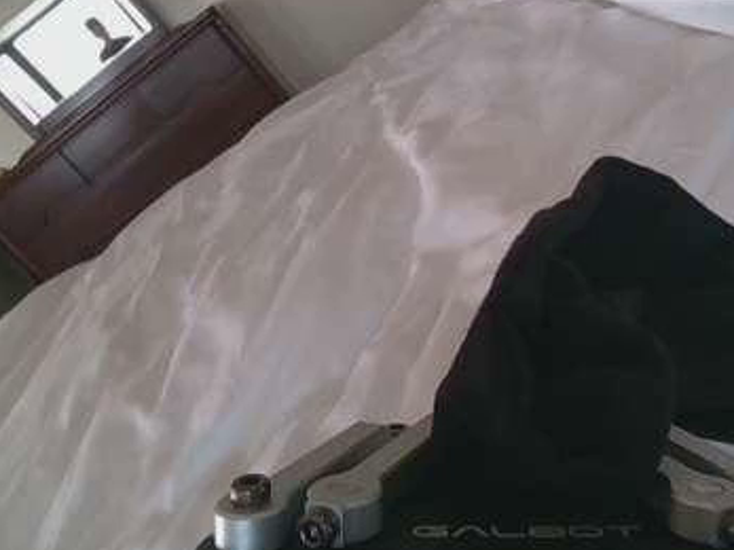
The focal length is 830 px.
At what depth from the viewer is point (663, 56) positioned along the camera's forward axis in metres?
0.55

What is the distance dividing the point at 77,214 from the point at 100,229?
0.315 feet

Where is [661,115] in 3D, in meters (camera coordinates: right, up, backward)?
(0.170, 0.092, -0.461)

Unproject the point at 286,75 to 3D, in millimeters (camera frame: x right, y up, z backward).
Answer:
(-335, 848, -3519)

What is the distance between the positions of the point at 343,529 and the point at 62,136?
10.360ft

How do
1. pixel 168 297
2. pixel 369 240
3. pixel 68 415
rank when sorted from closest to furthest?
pixel 369 240 → pixel 68 415 → pixel 168 297

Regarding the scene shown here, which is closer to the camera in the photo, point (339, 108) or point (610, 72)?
point (610, 72)

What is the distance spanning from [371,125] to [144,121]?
7.260 ft

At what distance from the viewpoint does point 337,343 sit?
579 mm

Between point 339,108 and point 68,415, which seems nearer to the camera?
point 68,415

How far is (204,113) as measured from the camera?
3061 millimetres

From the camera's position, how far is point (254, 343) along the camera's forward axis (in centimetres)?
64.3

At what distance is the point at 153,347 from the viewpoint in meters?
0.87

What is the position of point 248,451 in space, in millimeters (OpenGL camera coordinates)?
(-74, -112, -550)

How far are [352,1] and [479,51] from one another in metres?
2.73

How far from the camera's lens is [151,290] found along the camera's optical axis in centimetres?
105.2

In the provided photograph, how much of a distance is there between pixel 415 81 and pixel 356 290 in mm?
507

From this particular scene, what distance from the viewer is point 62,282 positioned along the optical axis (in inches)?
65.11

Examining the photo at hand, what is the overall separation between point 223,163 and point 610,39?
3.325ft

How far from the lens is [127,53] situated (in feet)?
11.15

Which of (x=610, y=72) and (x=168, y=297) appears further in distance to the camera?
(x=168, y=297)

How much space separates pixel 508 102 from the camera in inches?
26.53

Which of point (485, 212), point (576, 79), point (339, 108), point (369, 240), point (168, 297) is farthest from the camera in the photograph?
point (339, 108)
